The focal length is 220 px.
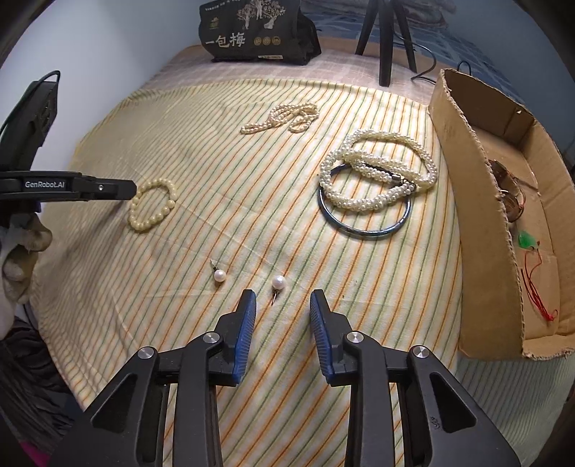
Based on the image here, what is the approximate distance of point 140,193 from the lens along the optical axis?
19.4cm

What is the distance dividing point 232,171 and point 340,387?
0.597 feet

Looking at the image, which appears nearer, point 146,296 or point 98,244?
point 146,296

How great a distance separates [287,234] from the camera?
0.15 m

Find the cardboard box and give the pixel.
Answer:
(478, 223)

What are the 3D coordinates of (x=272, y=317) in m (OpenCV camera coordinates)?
(-0.006, 0.048, 0.130)

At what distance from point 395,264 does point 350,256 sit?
3.1 cm

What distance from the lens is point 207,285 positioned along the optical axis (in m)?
0.14

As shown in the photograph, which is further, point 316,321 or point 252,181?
point 252,181

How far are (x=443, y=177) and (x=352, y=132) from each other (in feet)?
0.30

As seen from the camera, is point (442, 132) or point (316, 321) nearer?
point (316, 321)

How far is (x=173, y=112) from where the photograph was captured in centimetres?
25.7

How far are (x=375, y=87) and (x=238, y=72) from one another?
8.39 inches

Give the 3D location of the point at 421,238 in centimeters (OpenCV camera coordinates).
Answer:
(9.6, 0.0, 13.2)

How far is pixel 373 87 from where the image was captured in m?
0.22

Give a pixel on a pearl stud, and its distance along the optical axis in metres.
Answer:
(277, 282), 0.136 metres

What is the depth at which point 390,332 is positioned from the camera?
113 mm

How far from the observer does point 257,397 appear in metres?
0.11

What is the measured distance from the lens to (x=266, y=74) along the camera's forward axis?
25.9 cm
